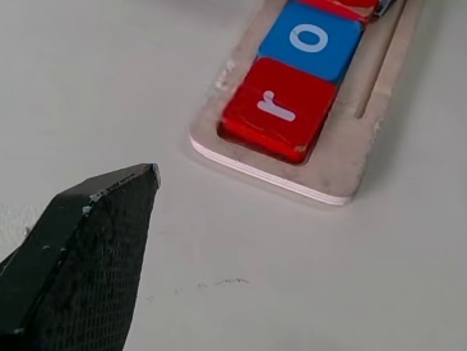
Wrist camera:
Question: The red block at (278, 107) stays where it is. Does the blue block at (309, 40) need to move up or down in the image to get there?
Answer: Down

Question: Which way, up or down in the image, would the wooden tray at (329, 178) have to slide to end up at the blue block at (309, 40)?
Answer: Up

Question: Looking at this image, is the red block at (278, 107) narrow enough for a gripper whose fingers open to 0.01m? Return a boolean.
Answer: False

